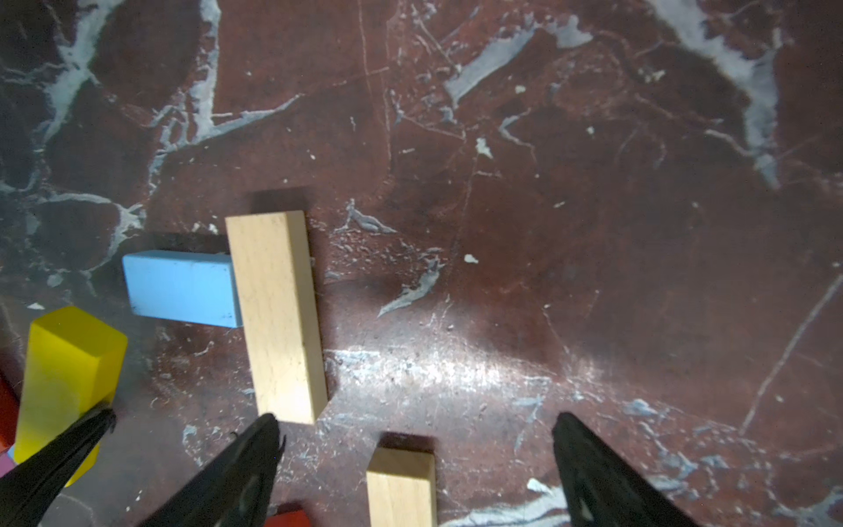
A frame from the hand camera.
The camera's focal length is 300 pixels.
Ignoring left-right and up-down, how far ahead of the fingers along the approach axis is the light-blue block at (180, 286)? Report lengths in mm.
53 mm more.
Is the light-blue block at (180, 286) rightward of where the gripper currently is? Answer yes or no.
no
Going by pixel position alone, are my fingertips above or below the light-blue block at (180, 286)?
In the image, the fingertips are below the light-blue block at (180, 286).
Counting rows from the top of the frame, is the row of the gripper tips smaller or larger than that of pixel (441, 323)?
The row number is larger for the gripper tips.
